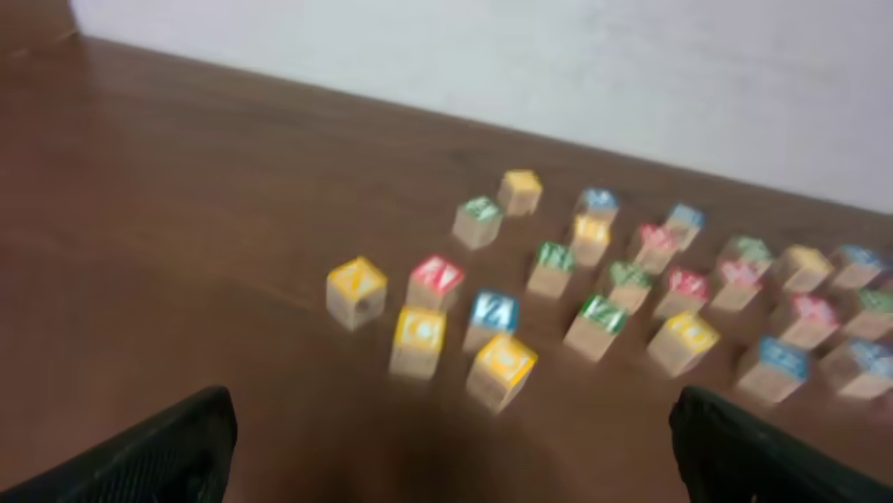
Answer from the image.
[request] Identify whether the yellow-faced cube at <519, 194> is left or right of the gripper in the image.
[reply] Right.
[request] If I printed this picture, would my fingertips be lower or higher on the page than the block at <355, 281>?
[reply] Lower.
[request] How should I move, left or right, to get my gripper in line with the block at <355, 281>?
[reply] Left.
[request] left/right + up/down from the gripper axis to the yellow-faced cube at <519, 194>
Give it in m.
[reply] Right 0.066 m and down 0.070 m.
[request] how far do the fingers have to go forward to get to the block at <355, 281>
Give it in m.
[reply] 0.197 m.
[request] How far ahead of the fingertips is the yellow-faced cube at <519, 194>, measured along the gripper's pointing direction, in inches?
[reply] 13.5 in.
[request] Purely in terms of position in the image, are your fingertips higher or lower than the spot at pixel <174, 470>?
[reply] Higher.
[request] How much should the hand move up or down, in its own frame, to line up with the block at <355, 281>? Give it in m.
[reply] Down 0.081 m.
